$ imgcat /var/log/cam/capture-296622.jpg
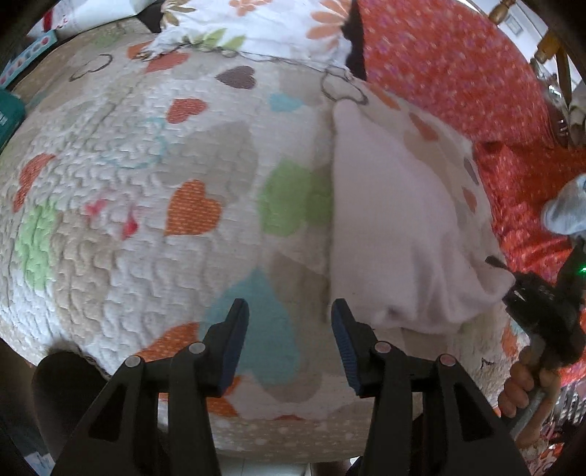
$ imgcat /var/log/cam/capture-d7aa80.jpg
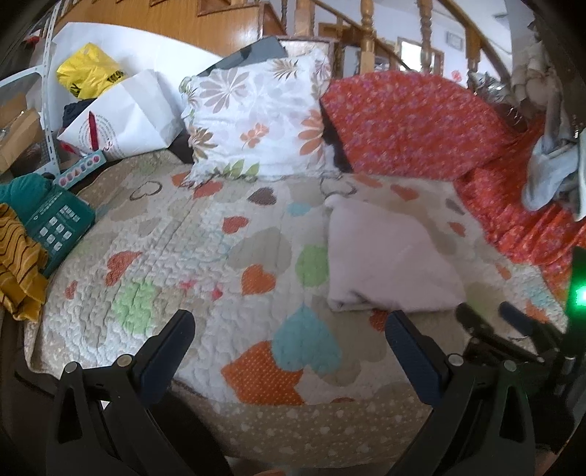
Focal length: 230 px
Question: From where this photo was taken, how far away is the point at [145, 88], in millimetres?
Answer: 535

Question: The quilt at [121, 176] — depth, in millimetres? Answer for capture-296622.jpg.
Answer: 185

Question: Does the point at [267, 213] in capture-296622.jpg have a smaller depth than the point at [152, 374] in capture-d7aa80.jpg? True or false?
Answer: false

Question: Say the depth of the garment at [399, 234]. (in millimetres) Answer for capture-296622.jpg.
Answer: 197

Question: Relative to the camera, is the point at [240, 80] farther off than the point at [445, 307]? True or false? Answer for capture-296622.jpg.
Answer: true

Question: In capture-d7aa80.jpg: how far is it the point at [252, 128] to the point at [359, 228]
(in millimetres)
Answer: 419

